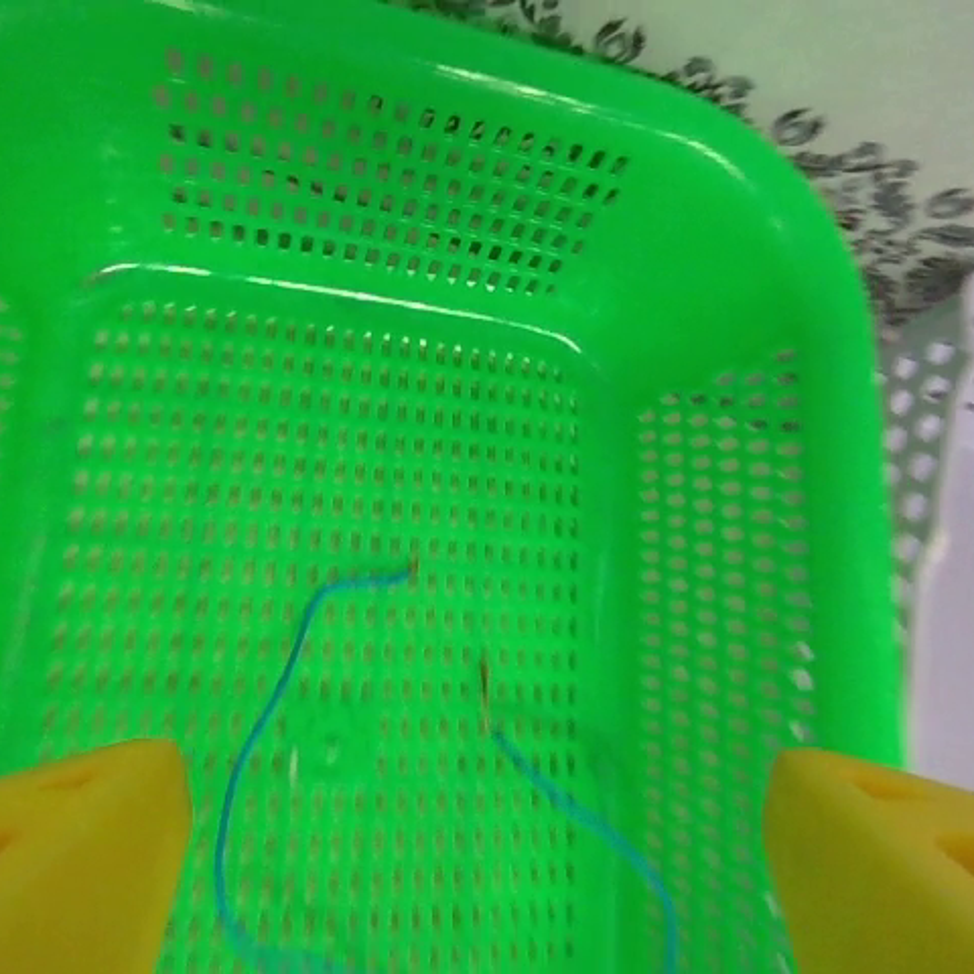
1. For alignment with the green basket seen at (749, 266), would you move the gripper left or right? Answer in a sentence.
Relative to the end effector, the green basket seen at (749, 266) falls on the right.
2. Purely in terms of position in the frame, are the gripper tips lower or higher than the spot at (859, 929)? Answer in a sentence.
In the frame, the gripper tips appear higher than the spot at (859, 929).
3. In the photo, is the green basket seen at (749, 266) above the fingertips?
Yes.
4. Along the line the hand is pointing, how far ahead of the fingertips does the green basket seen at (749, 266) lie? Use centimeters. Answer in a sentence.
The forward offset of the green basket seen at (749, 266) from the gripper's fingertips along the approach axis is 17.6 cm.
